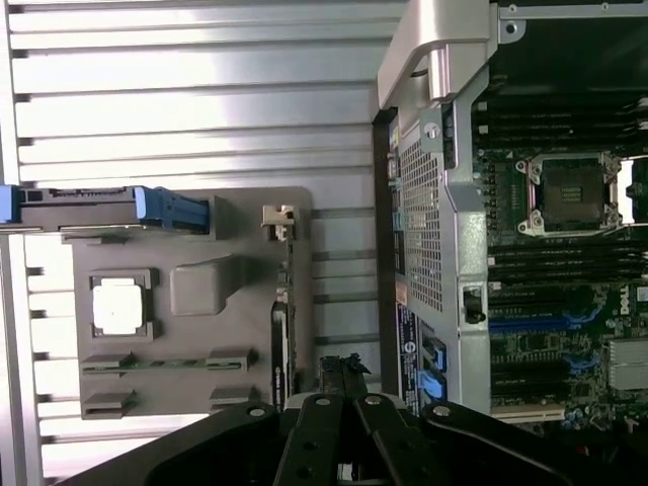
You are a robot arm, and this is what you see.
Q: Which is further into the scene, the gpu near (x=286, y=323) or the surface at (x=329, y=428)?
A: Looks like the gpu near (x=286, y=323).
Q: What's the depth to the surface at (x=606, y=319)?
A: Looks like 0.365 m.
Q: Depth reading at the surface at (x=38, y=79)?
A: The surface at (x=38, y=79) sits about 0.368 m away.
Q: Camera-to-surface at (x=427, y=466) range?
A: It's roughly 0.075 m from the lens.
